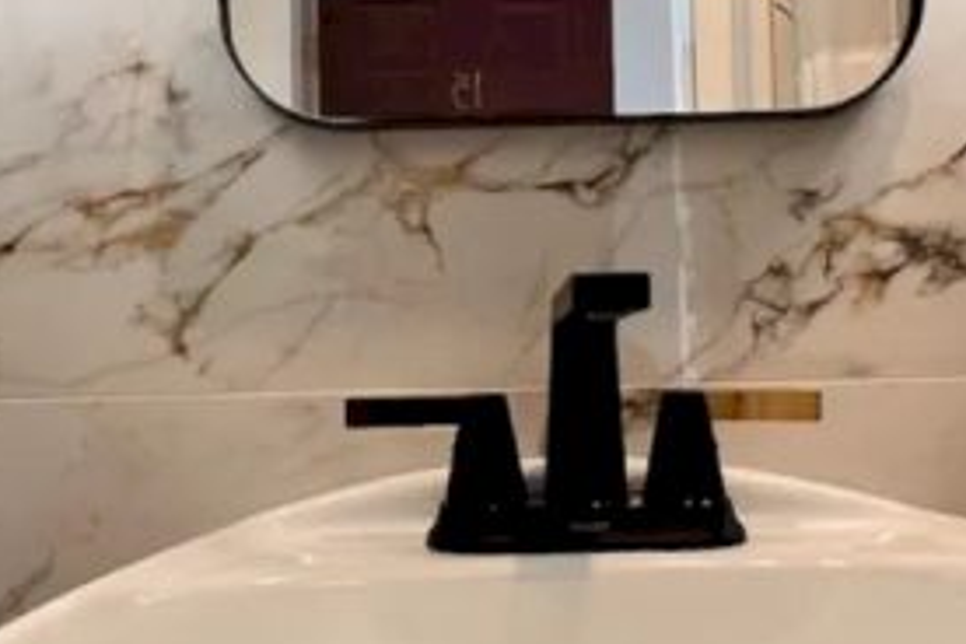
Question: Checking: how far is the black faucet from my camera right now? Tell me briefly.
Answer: 89.3 cm or so.

